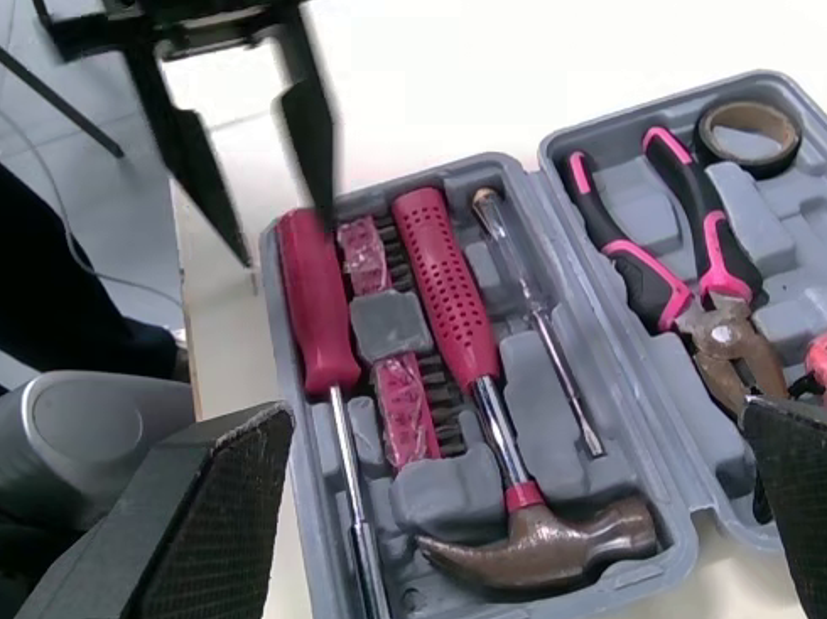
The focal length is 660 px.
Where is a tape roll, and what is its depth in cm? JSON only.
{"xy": [735, 130], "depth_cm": 29.3}
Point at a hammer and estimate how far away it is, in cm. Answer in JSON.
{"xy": [547, 552], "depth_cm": 20.9}
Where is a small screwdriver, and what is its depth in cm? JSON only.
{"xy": [318, 309], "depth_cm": 26.7}
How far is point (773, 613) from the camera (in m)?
0.20
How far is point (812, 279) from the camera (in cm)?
25.1
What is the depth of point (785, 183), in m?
0.28
